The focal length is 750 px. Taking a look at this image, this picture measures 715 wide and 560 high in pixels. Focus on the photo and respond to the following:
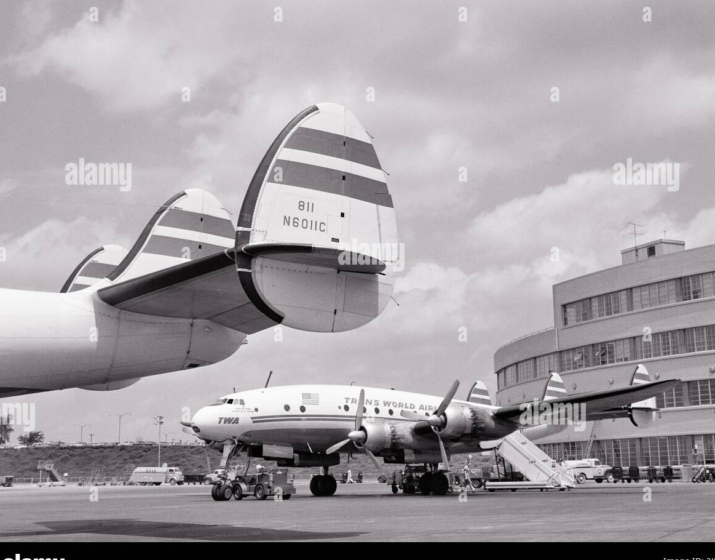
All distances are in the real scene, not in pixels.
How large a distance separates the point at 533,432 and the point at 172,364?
40915 millimetres

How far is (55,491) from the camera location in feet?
200

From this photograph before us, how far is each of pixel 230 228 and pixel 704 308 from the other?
59.9 metres

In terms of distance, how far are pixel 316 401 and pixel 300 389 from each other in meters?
0.98

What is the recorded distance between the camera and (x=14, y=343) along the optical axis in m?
11.3

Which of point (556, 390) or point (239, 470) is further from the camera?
point (556, 390)

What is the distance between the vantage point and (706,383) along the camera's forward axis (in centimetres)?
6429

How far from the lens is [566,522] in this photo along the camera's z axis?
55.6 ft

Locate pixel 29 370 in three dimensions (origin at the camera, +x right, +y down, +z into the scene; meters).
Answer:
(-4.98, 1.38, 11.55)

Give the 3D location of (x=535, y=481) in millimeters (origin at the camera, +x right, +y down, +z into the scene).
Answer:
(9794, 11100, 41305)

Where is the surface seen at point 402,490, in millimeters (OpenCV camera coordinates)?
(2502, 11582, 41343)

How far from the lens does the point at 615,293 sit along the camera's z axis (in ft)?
235

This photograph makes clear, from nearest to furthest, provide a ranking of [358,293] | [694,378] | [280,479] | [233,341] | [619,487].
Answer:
[358,293] < [233,341] < [280,479] < [619,487] < [694,378]

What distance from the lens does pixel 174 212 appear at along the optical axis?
13537 millimetres

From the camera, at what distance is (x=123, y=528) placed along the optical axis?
636 inches

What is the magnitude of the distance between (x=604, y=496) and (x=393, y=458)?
10.6 metres

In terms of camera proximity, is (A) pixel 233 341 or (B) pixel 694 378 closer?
(A) pixel 233 341

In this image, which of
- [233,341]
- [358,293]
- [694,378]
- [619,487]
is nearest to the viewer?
[358,293]

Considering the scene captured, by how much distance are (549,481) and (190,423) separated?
19.7 m

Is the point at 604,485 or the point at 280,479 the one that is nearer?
the point at 280,479

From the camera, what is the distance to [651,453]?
6770cm

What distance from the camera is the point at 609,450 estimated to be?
71491 millimetres

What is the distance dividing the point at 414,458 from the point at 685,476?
111 feet
